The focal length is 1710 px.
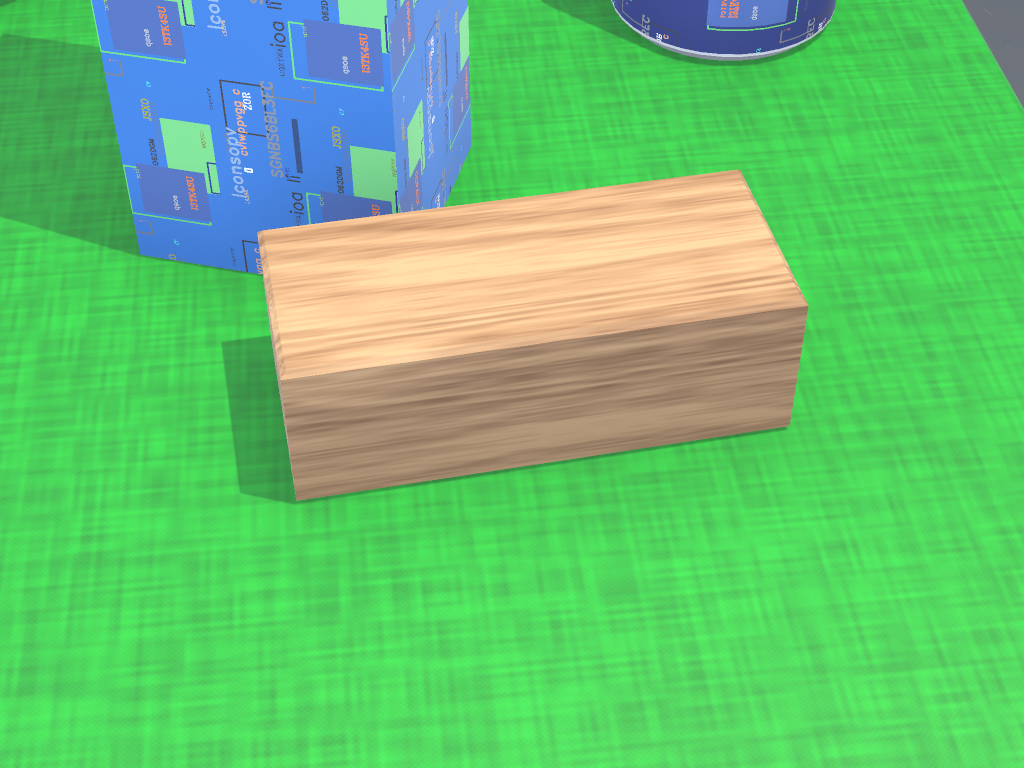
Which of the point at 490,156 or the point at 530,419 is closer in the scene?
the point at 530,419

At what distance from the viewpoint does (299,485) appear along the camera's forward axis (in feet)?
1.316

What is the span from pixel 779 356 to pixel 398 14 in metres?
0.122

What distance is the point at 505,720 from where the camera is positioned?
361 mm

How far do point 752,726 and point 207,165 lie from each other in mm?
201

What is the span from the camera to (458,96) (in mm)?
482

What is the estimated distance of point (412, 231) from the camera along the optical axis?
41.2 cm

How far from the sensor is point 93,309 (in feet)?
1.497

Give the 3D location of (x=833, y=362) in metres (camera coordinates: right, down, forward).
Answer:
(0.083, -0.006, 0.441)

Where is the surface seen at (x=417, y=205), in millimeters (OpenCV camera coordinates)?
(-25, -48, 456)

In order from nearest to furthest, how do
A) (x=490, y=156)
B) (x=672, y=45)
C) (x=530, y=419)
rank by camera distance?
(x=530, y=419) → (x=490, y=156) → (x=672, y=45)

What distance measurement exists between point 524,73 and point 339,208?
0.390 feet

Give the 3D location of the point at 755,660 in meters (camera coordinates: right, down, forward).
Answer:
(0.053, 0.060, 0.372)

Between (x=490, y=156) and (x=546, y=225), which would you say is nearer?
(x=546, y=225)

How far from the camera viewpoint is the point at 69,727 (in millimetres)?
360

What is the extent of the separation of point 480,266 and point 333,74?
6.0 cm

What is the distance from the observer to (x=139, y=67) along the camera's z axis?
427mm

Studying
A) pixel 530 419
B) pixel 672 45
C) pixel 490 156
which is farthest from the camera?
pixel 672 45

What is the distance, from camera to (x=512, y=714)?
362 millimetres

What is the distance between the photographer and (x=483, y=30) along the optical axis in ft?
1.822

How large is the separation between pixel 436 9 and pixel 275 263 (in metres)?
0.086

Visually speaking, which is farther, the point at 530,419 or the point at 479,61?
the point at 479,61

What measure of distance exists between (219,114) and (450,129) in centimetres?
7.4
